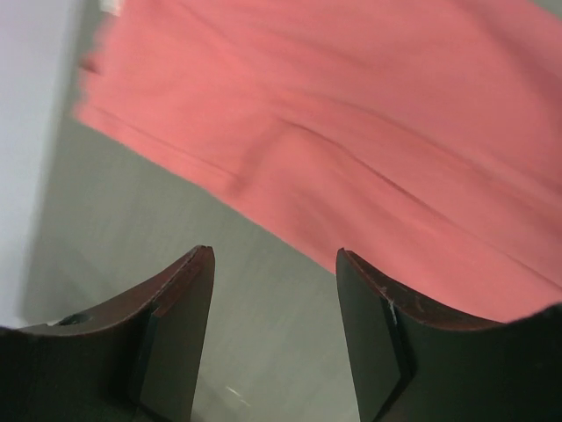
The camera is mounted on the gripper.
The approach-axis offset between the TCP and the cloth @ (387, 131) is 11.8cm.
Seen from the wrist camera, the cloth @ (387, 131) is offset from the fingertips by 7.9cm to the right.
